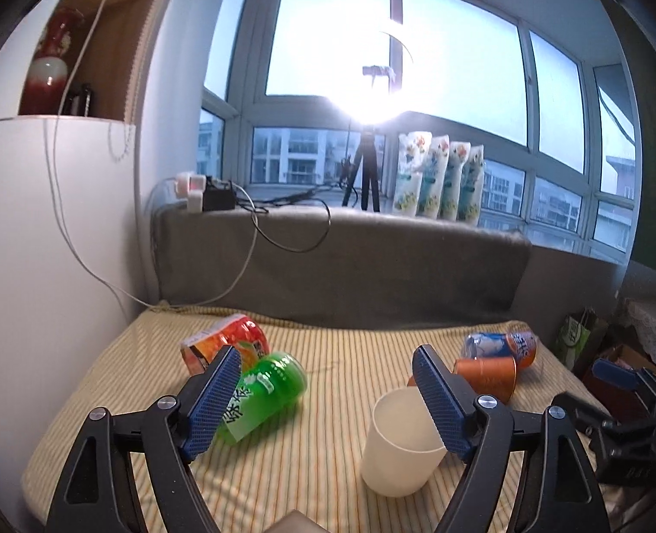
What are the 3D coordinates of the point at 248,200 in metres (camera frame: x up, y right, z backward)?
(0.133, -0.160, -0.508)

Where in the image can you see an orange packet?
(222, 340)

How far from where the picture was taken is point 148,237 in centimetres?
47.1

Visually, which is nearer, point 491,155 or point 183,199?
point 183,199

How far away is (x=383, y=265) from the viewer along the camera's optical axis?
49.9 cm

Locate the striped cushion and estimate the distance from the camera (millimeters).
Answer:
(341, 461), 220 millimeters

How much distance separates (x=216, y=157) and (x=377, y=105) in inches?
32.58

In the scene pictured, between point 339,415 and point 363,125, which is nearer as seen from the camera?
point 339,415

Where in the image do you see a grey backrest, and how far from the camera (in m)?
(375, 274), 0.503 m

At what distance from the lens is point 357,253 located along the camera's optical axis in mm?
490

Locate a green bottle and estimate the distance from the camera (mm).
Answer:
(263, 396), 244 mm

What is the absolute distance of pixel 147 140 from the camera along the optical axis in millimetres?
437

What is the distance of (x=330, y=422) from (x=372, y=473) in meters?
0.103

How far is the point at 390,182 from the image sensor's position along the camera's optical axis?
1217mm

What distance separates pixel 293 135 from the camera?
116.0cm

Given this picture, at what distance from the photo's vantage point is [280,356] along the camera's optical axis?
29.4 cm

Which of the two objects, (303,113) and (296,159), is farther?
(296,159)

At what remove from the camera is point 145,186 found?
0.468 metres

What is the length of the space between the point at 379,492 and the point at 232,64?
1.470m

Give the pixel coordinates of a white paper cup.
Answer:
(397, 448)

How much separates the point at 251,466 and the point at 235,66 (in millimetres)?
1406

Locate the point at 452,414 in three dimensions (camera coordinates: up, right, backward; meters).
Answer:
(-0.047, 0.040, -0.069)
